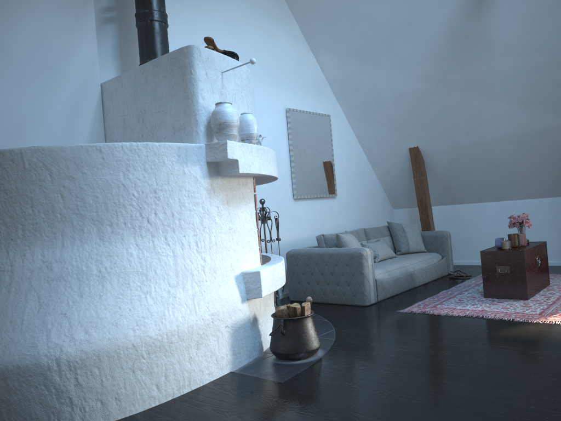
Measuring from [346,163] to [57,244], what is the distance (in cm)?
509

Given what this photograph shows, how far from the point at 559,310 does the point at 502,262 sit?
30.3 inches

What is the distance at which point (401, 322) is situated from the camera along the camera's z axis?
14.2 ft

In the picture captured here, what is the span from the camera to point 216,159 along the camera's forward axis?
338 centimetres

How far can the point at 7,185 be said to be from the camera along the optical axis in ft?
9.64

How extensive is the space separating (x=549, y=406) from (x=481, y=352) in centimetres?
91

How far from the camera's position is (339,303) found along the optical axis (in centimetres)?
532

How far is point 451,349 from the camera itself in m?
3.44

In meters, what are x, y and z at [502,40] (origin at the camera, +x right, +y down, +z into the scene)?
(2.55, -1.95, 5.58)

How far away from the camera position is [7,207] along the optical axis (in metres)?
2.94

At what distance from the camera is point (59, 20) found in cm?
395

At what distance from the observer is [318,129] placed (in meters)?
6.80

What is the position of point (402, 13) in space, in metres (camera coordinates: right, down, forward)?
(1.48, -2.38, 5.89)

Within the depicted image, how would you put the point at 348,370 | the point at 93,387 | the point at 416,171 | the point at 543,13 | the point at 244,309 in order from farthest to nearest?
1. the point at 416,171
2. the point at 543,13
3. the point at 244,309
4. the point at 348,370
5. the point at 93,387

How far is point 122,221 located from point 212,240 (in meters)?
0.64

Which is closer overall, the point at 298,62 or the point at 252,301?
the point at 252,301

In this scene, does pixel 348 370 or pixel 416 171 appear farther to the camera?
pixel 416 171

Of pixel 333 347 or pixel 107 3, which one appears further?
pixel 107 3

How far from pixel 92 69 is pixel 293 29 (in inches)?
128

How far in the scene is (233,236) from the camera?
11.7ft

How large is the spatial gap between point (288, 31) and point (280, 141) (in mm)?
1544

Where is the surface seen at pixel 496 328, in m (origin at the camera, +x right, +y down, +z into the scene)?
(1.72, 0.94, 3.87)

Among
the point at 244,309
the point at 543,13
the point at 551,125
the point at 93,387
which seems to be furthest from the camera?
the point at 551,125
